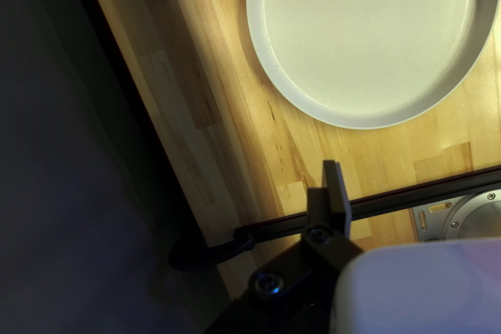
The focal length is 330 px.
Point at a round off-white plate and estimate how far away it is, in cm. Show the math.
Location: (366, 59)
Opposite edges: (261, 64), (473, 64)
Apparent size = 473 - 261 = 212 px
True size ≈ 22.4 cm
Distance = focal length × true size / apparent size = 330 × 22.4 / 212 = 34.9 cm
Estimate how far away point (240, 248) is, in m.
0.433
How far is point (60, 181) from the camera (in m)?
0.373
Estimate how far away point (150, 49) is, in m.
0.367
